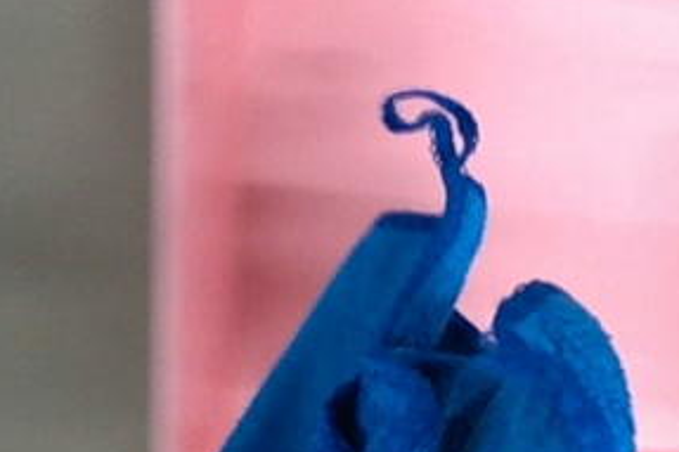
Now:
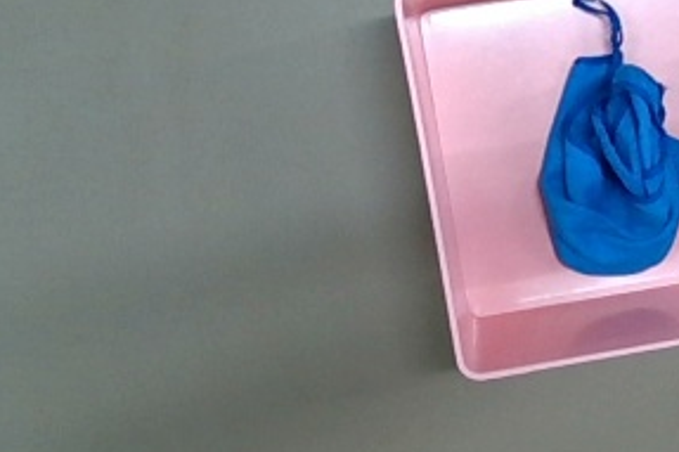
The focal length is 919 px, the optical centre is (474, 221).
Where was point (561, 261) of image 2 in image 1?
hidden
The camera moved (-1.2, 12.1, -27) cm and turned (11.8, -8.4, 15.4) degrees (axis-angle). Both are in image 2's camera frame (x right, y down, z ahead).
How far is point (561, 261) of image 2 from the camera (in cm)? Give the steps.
In image 1: hidden, so can't triangulate
Estimated depth ~ 65.0 cm
